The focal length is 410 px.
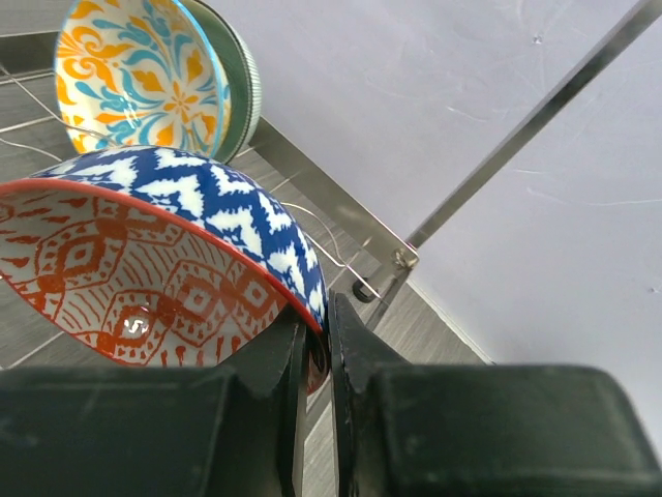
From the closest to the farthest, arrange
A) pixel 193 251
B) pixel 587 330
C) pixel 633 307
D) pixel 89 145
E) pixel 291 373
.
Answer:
pixel 291 373
pixel 193 251
pixel 89 145
pixel 633 307
pixel 587 330

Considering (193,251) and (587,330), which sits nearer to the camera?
(193,251)

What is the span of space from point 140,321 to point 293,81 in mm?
363

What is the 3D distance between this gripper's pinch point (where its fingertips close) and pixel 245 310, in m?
0.049

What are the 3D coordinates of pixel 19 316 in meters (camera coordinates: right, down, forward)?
(-0.175, 0.036, 0.230)

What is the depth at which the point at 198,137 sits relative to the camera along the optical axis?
0.285 metres

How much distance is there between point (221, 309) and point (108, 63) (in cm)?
19.8

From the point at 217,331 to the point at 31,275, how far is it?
76 mm

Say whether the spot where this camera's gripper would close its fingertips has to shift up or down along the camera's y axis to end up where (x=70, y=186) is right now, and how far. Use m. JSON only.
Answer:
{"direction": "up", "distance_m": 0.033}

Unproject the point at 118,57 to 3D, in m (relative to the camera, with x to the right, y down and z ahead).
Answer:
(-0.139, -0.131, 0.270)

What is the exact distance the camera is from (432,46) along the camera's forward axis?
36.5cm

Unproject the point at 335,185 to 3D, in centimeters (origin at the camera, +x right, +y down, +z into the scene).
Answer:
(0.8, -5.3, 32.2)

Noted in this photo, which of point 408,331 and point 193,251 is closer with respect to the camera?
point 193,251

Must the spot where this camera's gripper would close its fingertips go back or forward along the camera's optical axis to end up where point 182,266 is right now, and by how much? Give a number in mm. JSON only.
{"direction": "forward", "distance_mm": 34}

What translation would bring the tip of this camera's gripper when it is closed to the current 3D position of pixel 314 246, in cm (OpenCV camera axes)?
(-0.8, -2.4, 22.5)

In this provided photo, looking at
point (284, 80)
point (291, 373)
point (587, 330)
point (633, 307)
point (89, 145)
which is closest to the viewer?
point (291, 373)

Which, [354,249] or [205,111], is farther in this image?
[354,249]

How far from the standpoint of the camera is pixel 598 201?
0.344 m

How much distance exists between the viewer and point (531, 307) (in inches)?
16.40

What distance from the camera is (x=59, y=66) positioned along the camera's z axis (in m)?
0.253

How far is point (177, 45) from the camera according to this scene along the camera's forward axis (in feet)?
0.874

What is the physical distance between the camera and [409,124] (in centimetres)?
40.9

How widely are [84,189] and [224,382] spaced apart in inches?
3.02

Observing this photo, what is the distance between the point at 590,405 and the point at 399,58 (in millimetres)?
410

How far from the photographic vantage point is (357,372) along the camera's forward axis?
0.077 meters

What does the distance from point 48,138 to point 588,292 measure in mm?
481

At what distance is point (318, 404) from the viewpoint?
28.7cm
